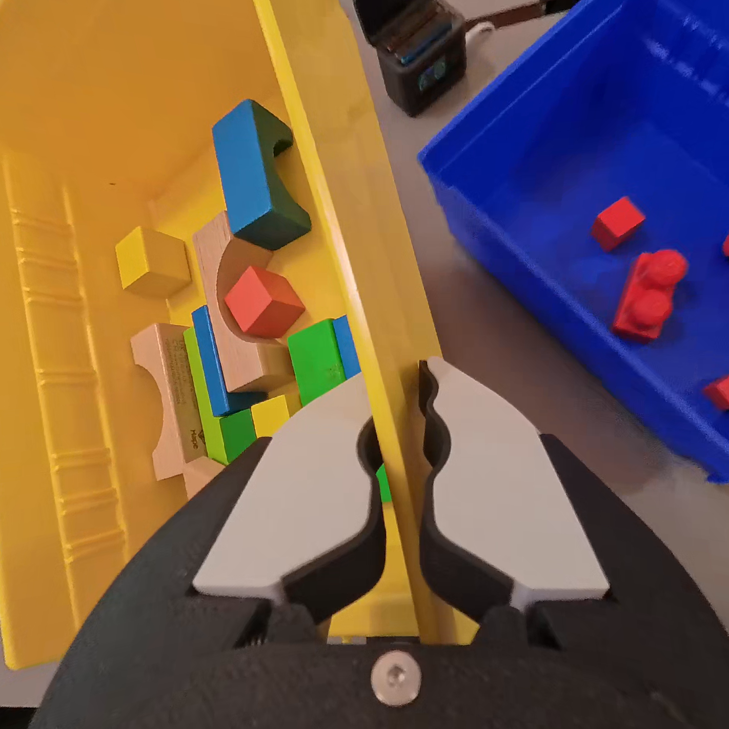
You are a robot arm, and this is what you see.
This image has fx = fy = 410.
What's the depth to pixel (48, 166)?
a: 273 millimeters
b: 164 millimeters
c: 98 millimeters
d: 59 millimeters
a
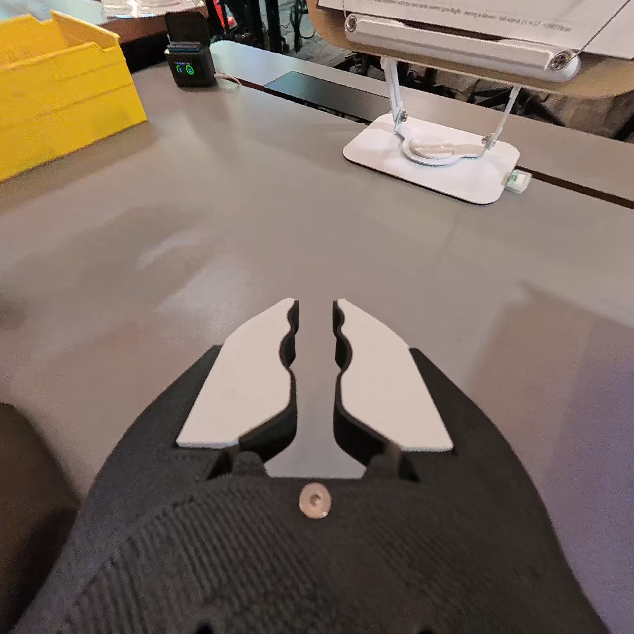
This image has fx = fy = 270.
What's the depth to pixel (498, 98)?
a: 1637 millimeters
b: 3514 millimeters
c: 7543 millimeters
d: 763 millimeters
a
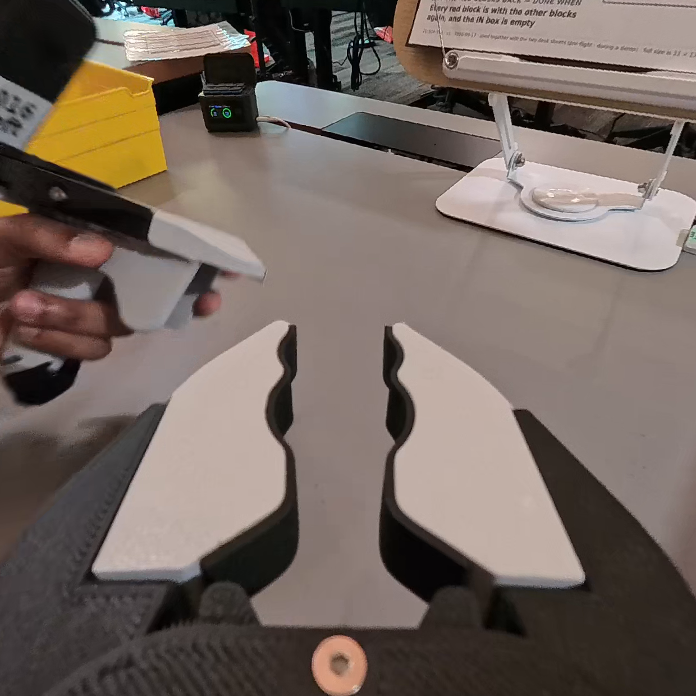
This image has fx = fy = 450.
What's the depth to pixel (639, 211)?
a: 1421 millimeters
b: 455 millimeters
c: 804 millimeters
b
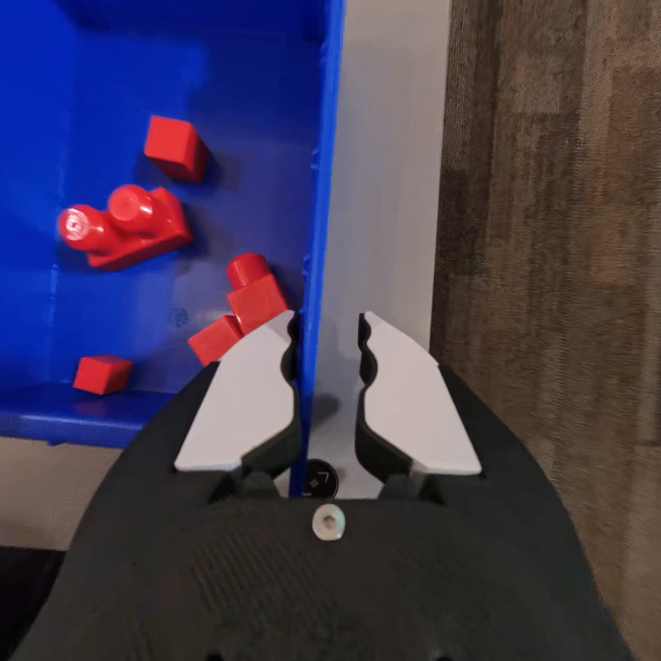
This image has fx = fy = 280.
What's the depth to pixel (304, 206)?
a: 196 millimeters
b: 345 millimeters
a
